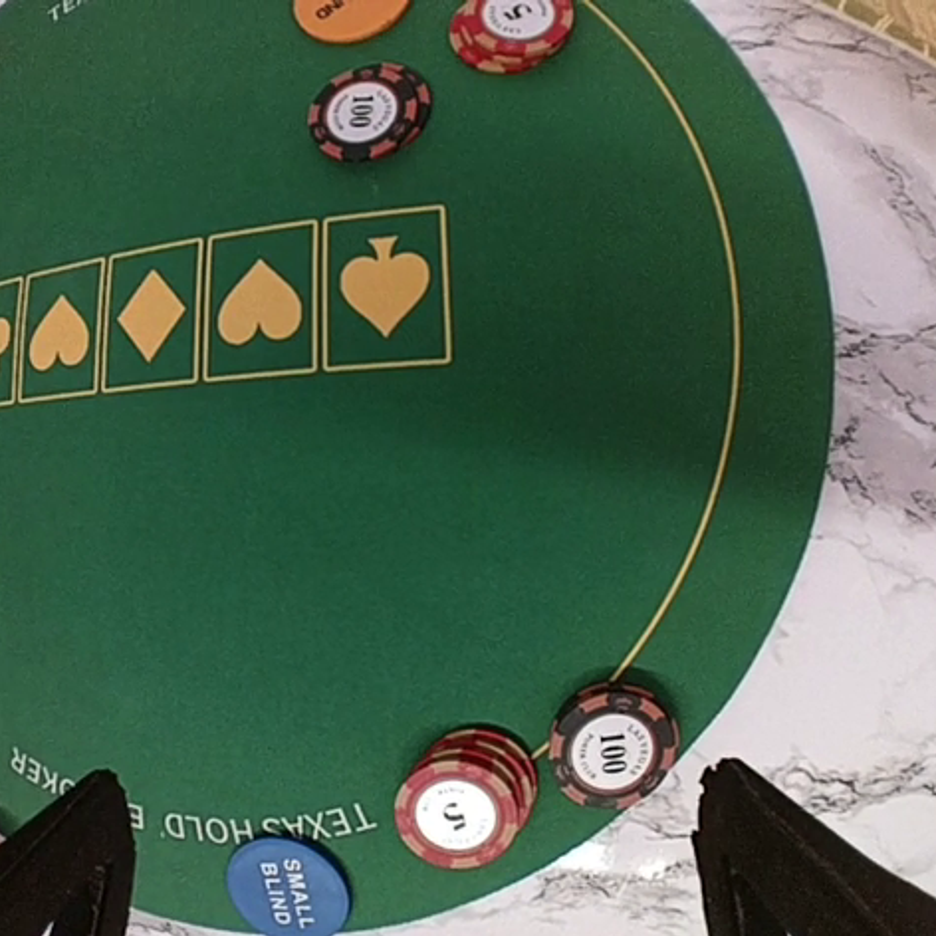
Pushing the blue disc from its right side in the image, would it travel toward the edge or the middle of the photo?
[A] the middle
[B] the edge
B

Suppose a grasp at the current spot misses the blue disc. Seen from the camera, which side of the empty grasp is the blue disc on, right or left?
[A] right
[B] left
B

